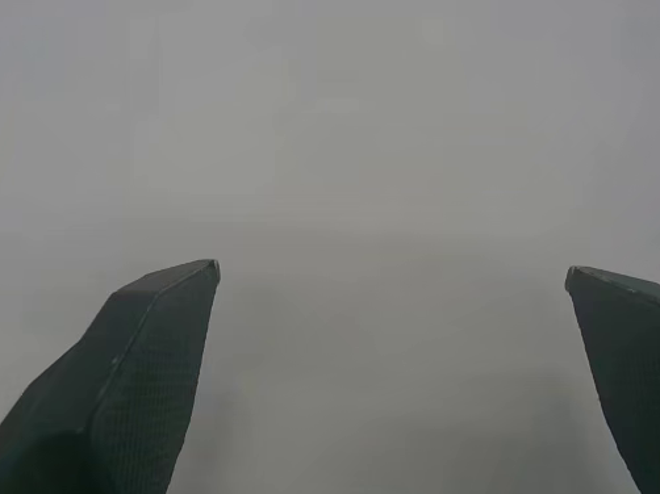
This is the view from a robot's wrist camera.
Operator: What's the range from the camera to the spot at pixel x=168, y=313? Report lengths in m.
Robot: About 0.08 m.
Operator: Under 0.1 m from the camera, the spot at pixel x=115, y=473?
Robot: Yes.
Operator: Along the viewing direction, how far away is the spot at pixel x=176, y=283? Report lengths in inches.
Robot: About 3 in.
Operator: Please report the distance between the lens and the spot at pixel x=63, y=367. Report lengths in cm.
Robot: About 6 cm.
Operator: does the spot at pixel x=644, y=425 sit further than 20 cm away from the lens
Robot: No.
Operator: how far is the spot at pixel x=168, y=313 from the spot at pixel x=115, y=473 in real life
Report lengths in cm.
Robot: About 2 cm.
